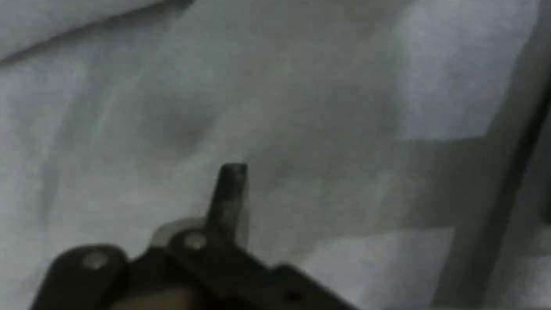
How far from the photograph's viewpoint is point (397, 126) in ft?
0.565

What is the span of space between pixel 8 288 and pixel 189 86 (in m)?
0.094

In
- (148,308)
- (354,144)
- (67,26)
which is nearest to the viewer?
(148,308)

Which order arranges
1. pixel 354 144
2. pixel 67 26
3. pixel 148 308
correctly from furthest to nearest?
pixel 354 144
pixel 67 26
pixel 148 308

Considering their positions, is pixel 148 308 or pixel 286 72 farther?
pixel 286 72

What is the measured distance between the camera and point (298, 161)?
0.174 m

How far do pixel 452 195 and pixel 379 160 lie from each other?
27mm

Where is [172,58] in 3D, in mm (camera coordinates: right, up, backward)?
(-28, 27, -157)

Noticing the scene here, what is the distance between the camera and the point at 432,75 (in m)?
0.165

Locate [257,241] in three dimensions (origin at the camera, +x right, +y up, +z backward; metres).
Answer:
(-0.006, -0.027, -0.185)

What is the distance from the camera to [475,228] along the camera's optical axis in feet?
0.611

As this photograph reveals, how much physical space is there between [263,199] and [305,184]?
14 mm

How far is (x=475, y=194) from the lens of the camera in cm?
18.2

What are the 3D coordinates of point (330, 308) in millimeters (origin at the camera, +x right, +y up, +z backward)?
(9, -24, -91)

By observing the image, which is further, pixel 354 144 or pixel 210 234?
pixel 354 144

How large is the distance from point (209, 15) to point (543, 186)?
107 mm

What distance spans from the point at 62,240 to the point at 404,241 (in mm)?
109

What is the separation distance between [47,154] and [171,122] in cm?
4.0

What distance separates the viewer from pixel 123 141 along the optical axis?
0.168 meters

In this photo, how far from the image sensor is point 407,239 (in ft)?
0.621

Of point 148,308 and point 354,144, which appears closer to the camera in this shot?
point 148,308

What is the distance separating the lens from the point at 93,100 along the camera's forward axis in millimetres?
166

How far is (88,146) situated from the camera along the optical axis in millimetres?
171
